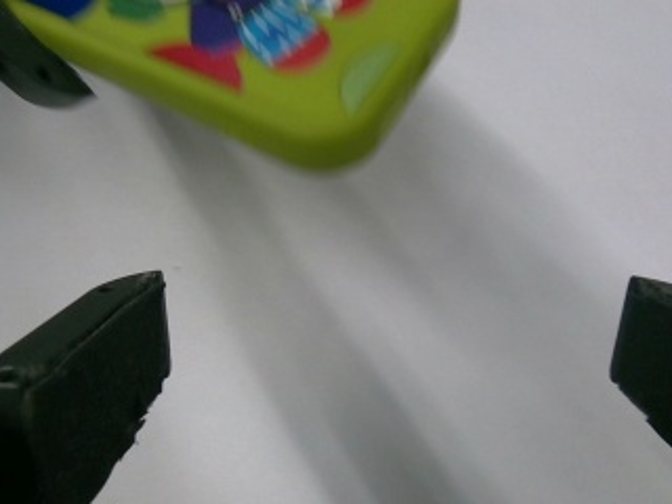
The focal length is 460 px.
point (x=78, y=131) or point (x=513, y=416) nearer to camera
Point (x=513, y=416)
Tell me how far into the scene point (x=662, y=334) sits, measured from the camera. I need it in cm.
7.7 centimetres
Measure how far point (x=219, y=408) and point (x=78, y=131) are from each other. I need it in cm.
15.6 centimetres
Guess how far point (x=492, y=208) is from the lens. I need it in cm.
18.6 centimetres
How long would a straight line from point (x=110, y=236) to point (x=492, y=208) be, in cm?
16.2 centimetres
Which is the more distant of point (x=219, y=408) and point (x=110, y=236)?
Point (x=110, y=236)
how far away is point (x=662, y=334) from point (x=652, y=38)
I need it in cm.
21.1 centimetres
